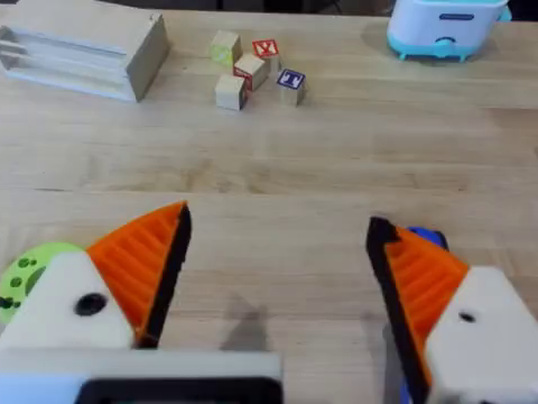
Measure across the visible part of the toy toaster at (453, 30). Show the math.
Real size ≈ 12.8 cm
Edges: (387, 30), (490, 30)
Apparent size = 490 - 387 = 103 px
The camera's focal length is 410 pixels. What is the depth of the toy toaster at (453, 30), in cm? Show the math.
Distance from the camera = focal length * real size / apparent size = 410 * 12.8 / 103 = 51.0 cm
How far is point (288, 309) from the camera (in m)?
0.393
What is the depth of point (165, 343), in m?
0.373
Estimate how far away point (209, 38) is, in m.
0.582
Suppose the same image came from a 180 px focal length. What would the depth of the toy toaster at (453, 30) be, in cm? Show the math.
Distance from the camera = focal length * real size / apparent size = 180 * 12.8 / 103 = 22.4 cm
